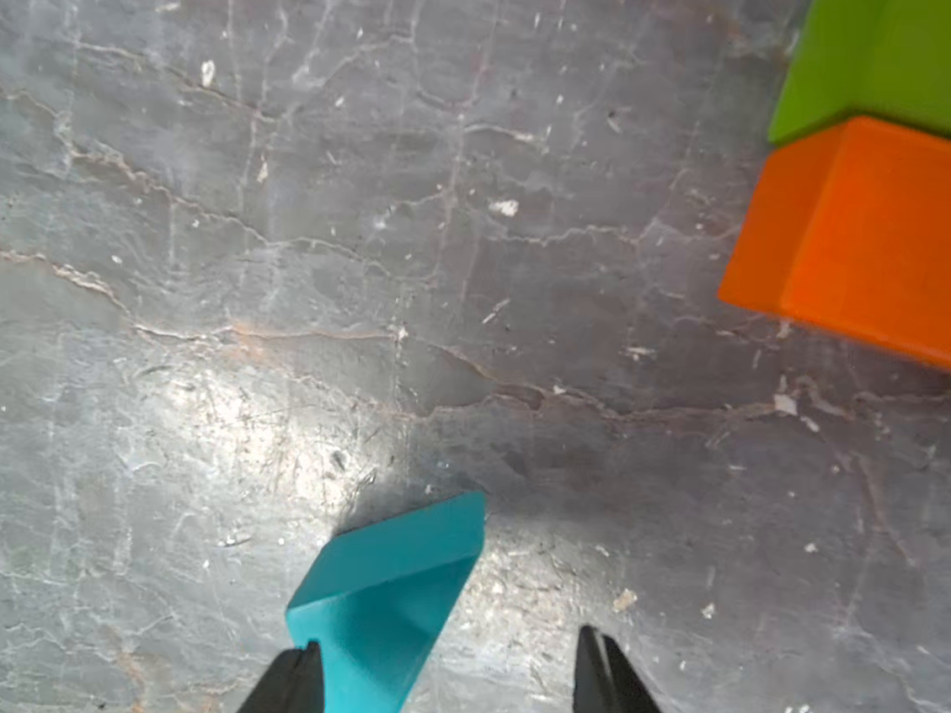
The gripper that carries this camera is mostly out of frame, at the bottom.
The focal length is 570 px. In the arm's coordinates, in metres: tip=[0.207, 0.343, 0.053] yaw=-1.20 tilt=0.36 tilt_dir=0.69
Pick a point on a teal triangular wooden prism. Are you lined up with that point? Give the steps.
Teal triangular wooden prism: at (387, 619)
Where the gripper would land: (473, 577)
Gap right in the image ≈ -0.015 m
Gap up in the image ≈ 0.007 m (measured in the arm's xy plane; from this camera angle, the point appears below the landing spot)
Image right, in the arm's axes = (cos(yaw), sin(yaw)) = (cos(-1.20), sin(-1.20)) = (0.362, -0.932)
Image up, in the arm's axes = (-sin(yaw), cos(yaw)) = (0.932, 0.362)
Move = gap right × image right + gap up × image up = -0.015 × (0.362, -0.932) + 0.007 × (0.932, 0.362) = (0.001, 0.017) m
New position = tip + move = (0.207, 0.343) + (0.001, 0.017) = (0.208, 0.360) m
Length of the move = √(0.001² + 0.017²) = 0.017 m
Lined up (within 0.02 m)? 0.017 < 0.02, so yes
